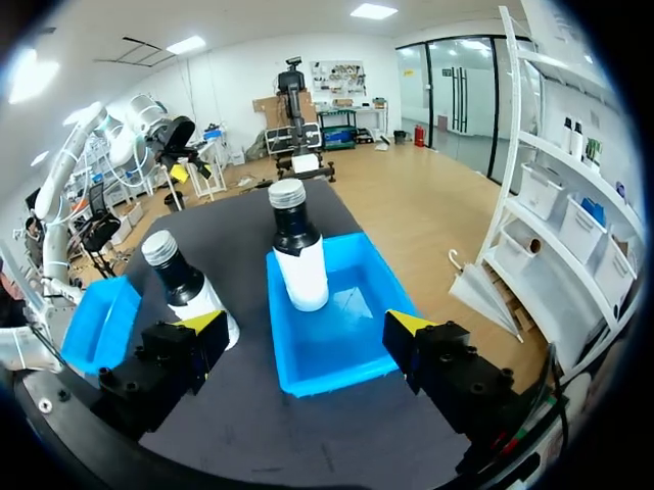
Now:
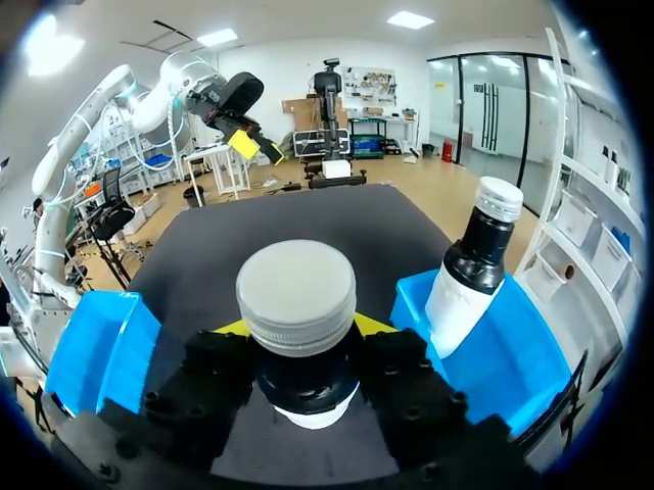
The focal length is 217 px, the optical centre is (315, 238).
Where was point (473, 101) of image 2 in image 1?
[442, 85]
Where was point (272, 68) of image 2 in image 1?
[241, 70]
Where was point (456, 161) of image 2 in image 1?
[428, 145]
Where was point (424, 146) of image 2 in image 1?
[396, 133]
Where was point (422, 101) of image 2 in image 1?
[392, 89]
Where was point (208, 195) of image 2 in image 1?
[188, 199]
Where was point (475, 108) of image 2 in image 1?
[444, 92]
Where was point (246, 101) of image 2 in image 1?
[183, 138]
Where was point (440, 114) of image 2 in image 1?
[411, 100]
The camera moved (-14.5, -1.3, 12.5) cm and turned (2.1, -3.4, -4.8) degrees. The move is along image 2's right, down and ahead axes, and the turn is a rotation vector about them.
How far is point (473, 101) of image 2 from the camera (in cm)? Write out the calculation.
In image 1: (442, 85)
Lens distortion: too large to triangulate
Depth by eye ≈ 237.9 cm
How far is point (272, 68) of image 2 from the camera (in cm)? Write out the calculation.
In image 1: (241, 70)
Lens distortion: too large to triangulate
Depth by eye ≈ 300.1 cm
